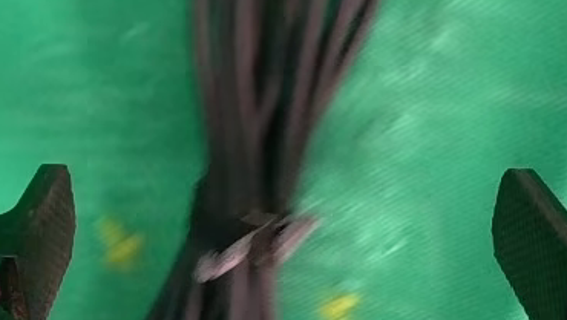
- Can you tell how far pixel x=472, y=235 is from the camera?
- 188 mm
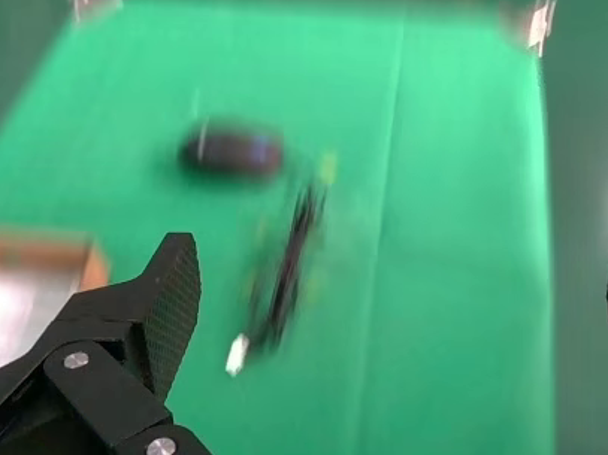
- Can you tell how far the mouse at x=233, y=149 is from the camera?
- 540 mm
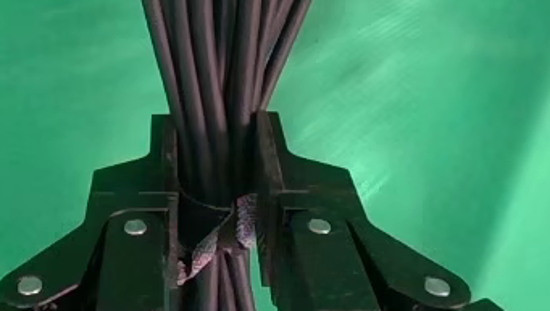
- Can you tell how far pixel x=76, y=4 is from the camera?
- 219 mm
